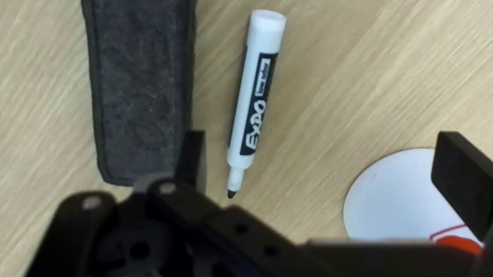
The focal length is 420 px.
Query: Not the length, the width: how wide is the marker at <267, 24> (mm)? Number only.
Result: 15
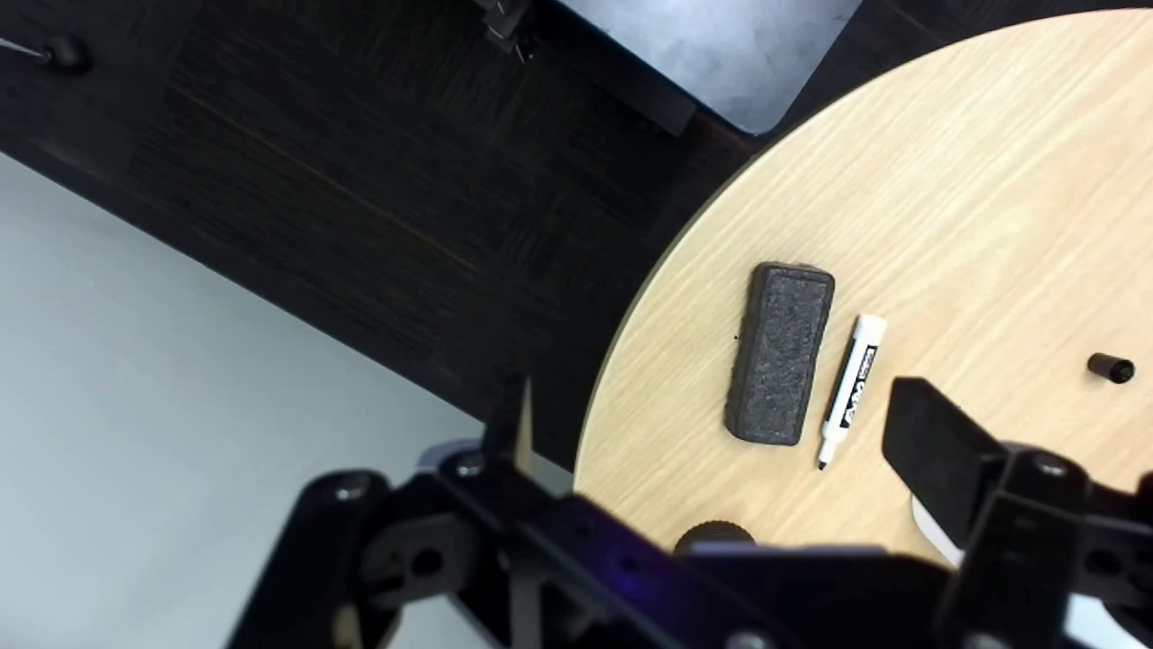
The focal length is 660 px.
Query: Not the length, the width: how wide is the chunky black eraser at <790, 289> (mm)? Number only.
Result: 52
